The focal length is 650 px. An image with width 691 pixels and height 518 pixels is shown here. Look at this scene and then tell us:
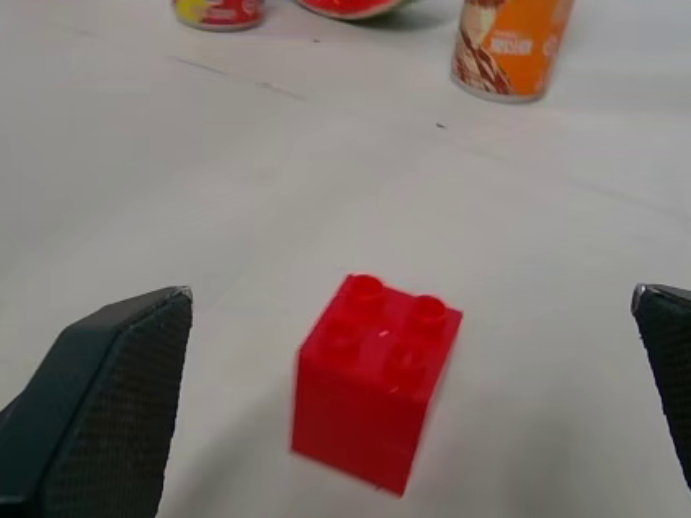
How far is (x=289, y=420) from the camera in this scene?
0.17 m

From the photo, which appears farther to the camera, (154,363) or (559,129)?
(559,129)

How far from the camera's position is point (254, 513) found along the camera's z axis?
15.0 centimetres

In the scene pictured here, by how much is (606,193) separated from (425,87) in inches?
4.54

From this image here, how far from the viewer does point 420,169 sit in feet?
0.91

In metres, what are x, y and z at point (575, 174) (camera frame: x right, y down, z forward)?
(0.103, -0.038, 0.287)

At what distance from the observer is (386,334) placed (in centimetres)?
14.8

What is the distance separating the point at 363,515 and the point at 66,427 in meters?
0.10

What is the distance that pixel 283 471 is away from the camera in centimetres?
16.0

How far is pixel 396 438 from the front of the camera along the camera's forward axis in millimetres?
144

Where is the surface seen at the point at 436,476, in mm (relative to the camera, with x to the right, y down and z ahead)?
(23, 53, 160)

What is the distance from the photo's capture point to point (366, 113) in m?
0.31

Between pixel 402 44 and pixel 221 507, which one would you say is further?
pixel 402 44

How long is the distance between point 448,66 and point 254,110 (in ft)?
0.42

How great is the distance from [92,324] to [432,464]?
0.354 ft

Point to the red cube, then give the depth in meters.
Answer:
[379,383], 0.138 meters

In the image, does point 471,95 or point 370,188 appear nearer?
point 370,188

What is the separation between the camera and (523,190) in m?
0.27
